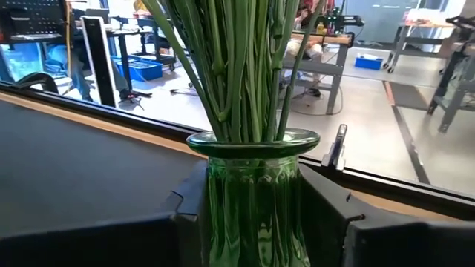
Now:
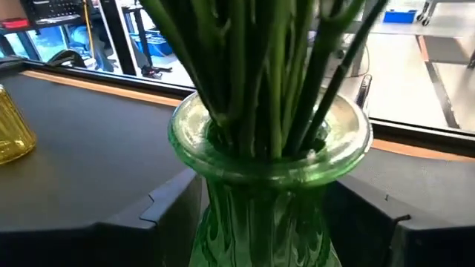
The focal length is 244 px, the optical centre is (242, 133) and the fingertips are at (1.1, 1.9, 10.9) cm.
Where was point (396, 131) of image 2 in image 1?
[369, 183]
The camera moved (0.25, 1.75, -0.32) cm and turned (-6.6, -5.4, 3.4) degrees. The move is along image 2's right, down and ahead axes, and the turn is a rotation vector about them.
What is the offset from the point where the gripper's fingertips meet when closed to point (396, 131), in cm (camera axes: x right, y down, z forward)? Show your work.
Match in image 1: (369, 183)
Lens distortion: small
With the camera's turn undone = (369, 183) rotated by (6.6, 5.4, -3.4) degrees = (400, 148)
Shift in y = 148 - 131 = 17 px
Pixels from centre = 148 - 133 = 15 px
Depth = (focal length * move down - pixels from centre * move ahead) / shift = (244 * 1.75 - 15 * (-0.32)) / 17 = (427 - (-4.8)) / 17 = 431.8 / 17 = 25.4 cm
Right of the camera ~ 16.3 cm
Down from the camera ~ -0.2 cm
From the fingertips = (right, down, depth) - fingertips = (16.3, -0.2, 25.4) - (1.1, 1.9, 10.9) = (15.2, -2.1, 14.5) cm
If I closed now, would that point be between the fingertips? no
